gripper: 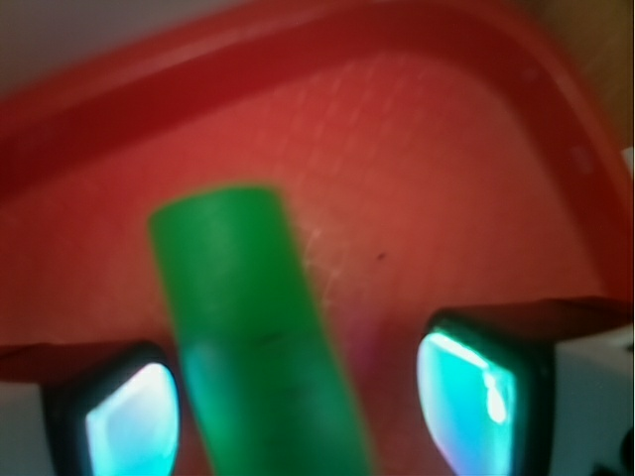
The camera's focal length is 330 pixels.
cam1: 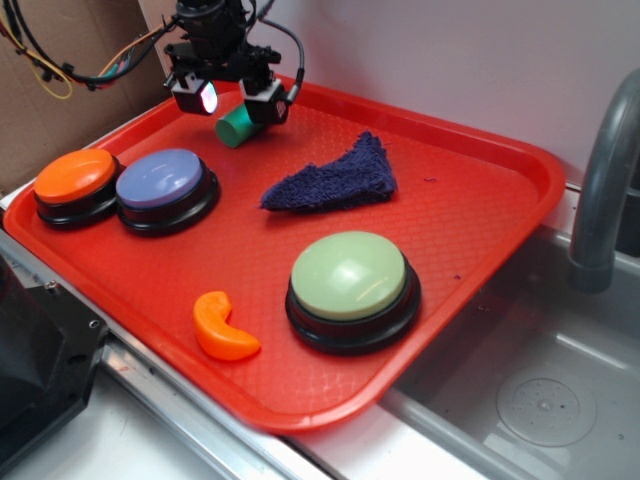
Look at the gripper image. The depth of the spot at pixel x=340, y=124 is 9.5 centimeters.
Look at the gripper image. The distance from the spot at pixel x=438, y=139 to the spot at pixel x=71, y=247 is 10.7 centimeters.
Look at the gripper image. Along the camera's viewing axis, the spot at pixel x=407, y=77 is 10.0 centimeters out.
